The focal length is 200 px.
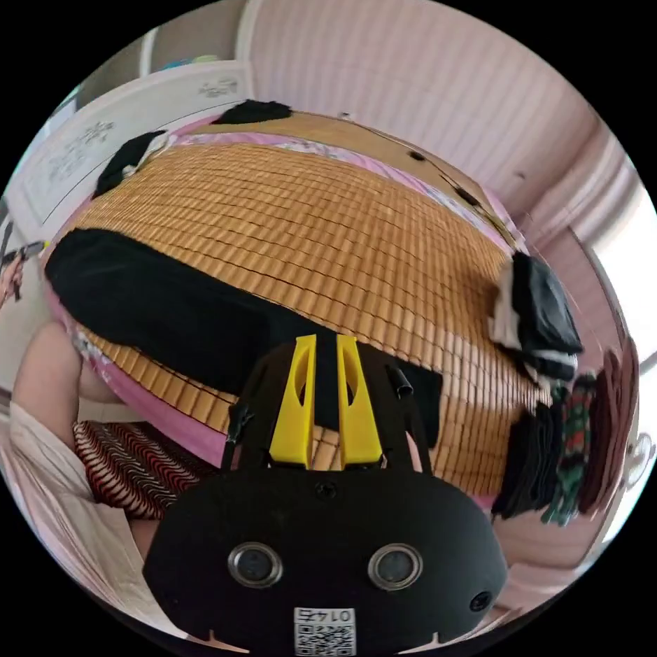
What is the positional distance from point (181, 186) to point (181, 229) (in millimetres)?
238

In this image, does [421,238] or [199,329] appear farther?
[421,238]

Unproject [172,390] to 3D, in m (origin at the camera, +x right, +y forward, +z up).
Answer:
(-0.217, 0.213, -0.083)

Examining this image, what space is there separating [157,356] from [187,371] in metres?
0.062

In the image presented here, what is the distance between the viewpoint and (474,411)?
0.288m

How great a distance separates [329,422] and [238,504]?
21.9 cm

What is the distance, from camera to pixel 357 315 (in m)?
0.315

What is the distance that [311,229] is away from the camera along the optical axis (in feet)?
1.262

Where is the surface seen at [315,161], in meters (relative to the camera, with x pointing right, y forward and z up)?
(-0.042, 0.537, 0.573)

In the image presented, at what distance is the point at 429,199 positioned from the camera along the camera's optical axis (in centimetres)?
58.3

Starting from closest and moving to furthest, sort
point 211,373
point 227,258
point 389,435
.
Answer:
point 389,435 → point 211,373 → point 227,258

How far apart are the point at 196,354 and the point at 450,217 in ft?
2.682

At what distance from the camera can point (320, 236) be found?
381 mm

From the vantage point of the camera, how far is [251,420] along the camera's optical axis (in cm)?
6.7

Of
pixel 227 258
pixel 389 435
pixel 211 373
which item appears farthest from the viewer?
pixel 227 258

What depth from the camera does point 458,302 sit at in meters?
0.386

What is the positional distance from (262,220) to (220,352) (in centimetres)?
29.5

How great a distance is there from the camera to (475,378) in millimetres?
314

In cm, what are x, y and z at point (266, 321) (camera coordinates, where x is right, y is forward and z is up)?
(-9.2, 28.0, 1.1)

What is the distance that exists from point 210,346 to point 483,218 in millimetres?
1139

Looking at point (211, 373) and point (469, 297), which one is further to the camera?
point (469, 297)

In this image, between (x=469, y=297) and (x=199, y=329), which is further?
(x=469, y=297)

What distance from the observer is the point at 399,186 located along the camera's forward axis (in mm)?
565
